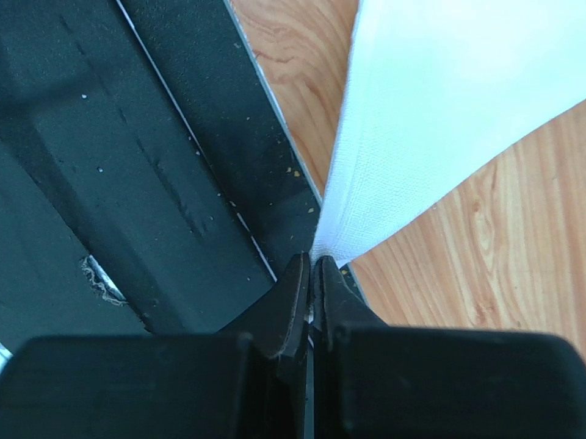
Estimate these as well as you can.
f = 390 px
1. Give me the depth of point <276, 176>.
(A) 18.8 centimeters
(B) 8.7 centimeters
(A)
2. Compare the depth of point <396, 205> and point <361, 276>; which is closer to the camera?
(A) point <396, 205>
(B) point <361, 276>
(A)
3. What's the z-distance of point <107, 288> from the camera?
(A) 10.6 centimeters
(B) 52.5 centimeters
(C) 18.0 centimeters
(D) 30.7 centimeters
(C)
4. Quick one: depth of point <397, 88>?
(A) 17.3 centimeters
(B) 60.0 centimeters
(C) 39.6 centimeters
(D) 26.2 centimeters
(A)
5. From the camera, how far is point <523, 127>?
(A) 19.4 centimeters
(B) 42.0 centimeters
(A)
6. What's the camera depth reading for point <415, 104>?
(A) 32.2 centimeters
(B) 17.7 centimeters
(B)
